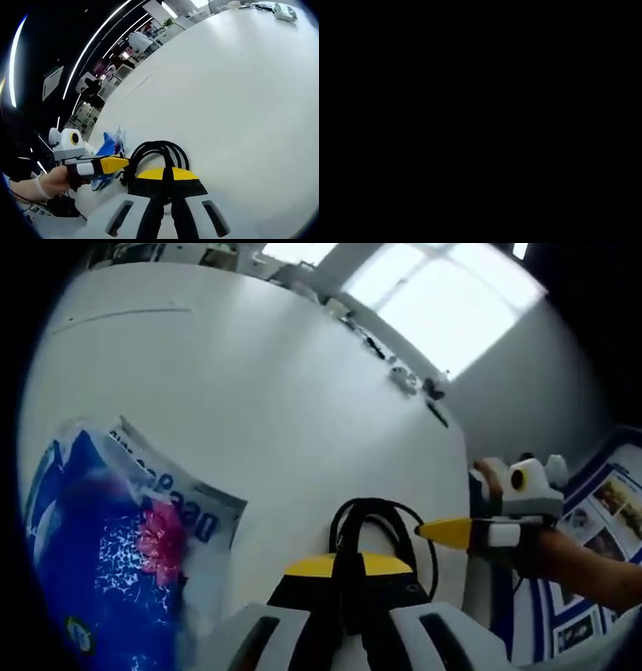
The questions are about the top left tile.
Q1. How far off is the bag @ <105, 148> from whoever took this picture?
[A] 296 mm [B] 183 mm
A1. [A] 296 mm

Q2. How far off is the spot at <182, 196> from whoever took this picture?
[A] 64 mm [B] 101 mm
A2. [A] 64 mm

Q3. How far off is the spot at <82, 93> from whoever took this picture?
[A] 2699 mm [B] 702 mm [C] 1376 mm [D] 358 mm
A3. [A] 2699 mm

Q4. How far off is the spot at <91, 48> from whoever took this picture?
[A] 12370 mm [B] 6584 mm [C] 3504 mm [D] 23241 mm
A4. [C] 3504 mm

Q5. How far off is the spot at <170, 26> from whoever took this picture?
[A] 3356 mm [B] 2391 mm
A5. [B] 2391 mm

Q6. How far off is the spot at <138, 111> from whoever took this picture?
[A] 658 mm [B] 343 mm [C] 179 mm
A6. [B] 343 mm

